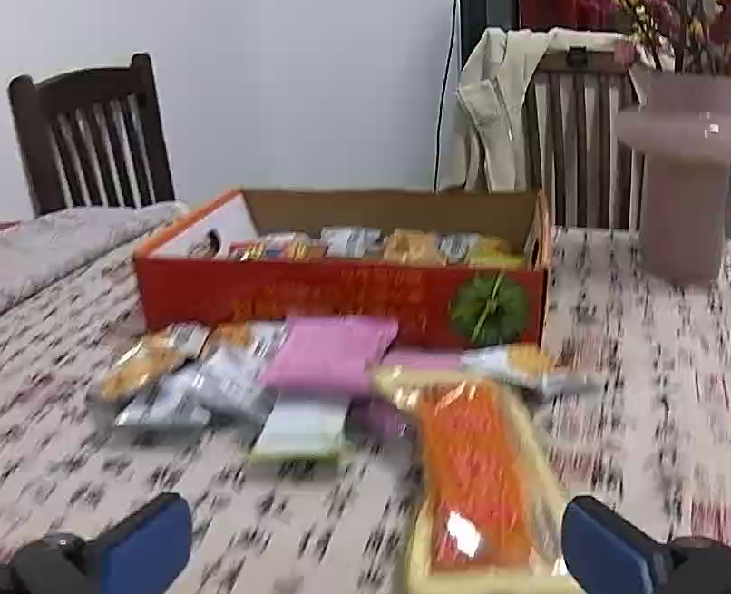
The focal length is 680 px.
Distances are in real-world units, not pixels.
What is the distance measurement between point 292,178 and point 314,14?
20.91 inches

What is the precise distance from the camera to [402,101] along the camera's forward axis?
200.2cm

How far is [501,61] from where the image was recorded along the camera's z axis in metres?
1.311

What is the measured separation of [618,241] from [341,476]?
48.6 centimetres

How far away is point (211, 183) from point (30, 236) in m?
0.957

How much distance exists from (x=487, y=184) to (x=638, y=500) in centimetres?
110.9

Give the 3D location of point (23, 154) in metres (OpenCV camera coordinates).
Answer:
(-0.607, -0.261, 1.074)

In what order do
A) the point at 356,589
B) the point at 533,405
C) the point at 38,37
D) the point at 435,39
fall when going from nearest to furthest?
1. the point at 356,589
2. the point at 533,405
3. the point at 38,37
4. the point at 435,39

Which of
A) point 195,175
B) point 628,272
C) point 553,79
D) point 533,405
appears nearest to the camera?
point 533,405

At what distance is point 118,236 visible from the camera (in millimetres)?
799

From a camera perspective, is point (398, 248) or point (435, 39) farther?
point (435, 39)

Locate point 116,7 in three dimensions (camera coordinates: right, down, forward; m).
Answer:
(-0.530, -0.624, 1.281)

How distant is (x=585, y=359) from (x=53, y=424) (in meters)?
0.381

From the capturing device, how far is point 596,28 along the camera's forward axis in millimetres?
1421

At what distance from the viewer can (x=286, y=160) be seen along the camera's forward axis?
2117mm

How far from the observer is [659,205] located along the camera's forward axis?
598 mm

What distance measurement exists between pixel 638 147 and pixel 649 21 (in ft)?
0.402

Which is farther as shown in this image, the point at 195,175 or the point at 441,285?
the point at 195,175

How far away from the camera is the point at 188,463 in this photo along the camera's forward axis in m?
0.380

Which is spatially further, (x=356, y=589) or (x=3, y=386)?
(x=3, y=386)

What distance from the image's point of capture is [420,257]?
627mm

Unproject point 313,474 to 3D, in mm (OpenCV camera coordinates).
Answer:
(-29, 99, 366)

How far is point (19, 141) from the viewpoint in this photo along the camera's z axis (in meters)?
1.061
